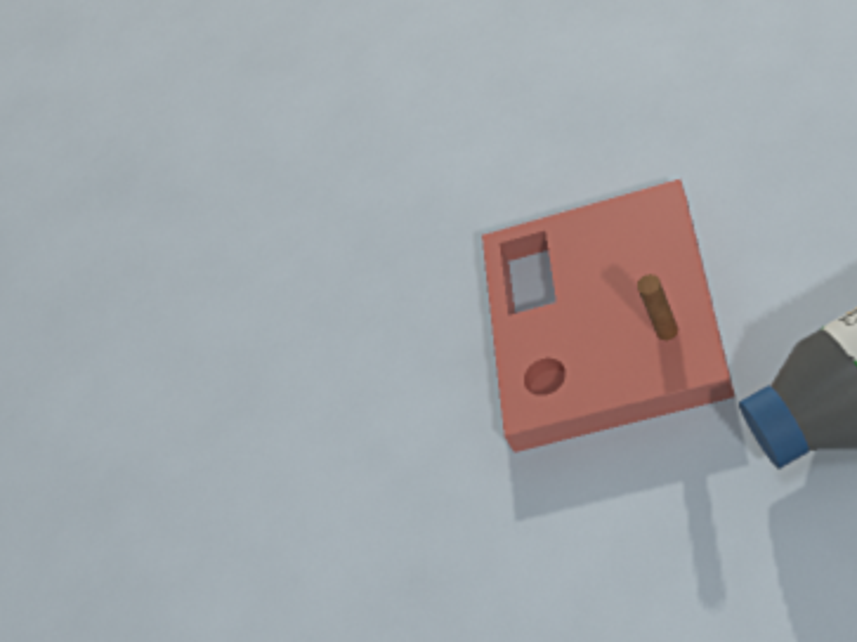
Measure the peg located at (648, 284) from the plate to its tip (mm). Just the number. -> 35
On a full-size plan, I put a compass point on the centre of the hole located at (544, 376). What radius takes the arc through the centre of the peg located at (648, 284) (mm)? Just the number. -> 56
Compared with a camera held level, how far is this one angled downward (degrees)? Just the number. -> 49
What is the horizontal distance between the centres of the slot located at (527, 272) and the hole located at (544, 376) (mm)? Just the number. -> 59
